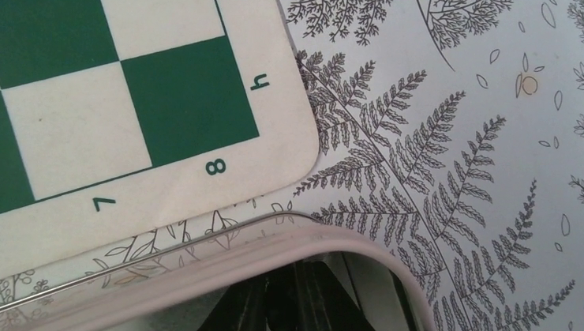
What's the z-distance of pixel (263, 229) from the camera? -> 0.116 metres
What's the z-distance of pixel (308, 95) from the camera? -> 0.123 metres
Would you say pixel (514, 193) sits under 0.087 metres away from the camera? Yes or no? -> No
Now find how far pixel (132, 73) is from pixel (308, 95). -> 0.061 metres
Tell me if pixel (132, 73) is beyond 0.2 metres from the camera. Yes or no? -> No
depth of pixel (564, 262) -> 0.139 metres
